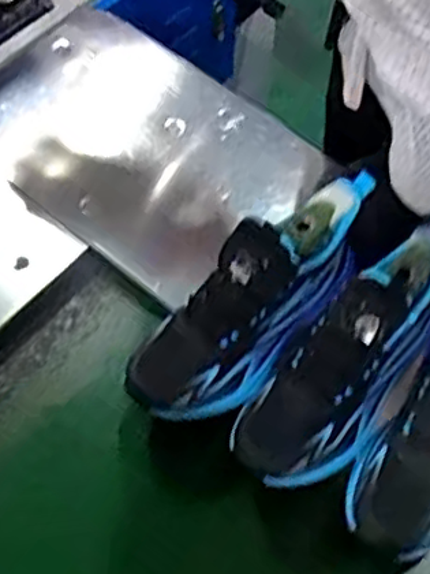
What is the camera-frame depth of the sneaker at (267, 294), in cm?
62.7
